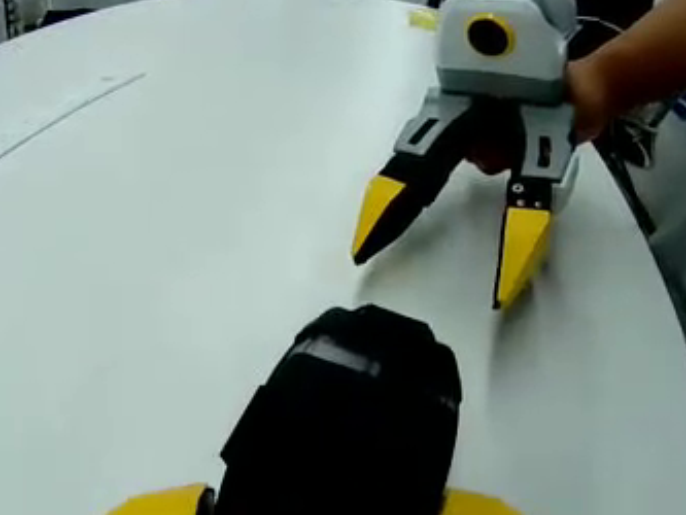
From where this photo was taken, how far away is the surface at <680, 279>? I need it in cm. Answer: Roughly 29.5 cm.
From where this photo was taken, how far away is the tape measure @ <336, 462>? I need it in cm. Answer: Roughly 7.4 cm.
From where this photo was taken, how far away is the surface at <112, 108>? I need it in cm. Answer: Roughly 37.7 cm.
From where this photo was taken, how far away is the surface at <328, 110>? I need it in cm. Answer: Roughly 41.8 cm.
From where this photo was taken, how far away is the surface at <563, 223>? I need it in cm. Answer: Roughly 32.3 cm.
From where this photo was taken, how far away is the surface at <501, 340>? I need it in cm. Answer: Roughly 21.3 cm.
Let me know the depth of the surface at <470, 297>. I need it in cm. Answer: The depth is 23.5 cm.
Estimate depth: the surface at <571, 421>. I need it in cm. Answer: Maybe 17.8 cm.
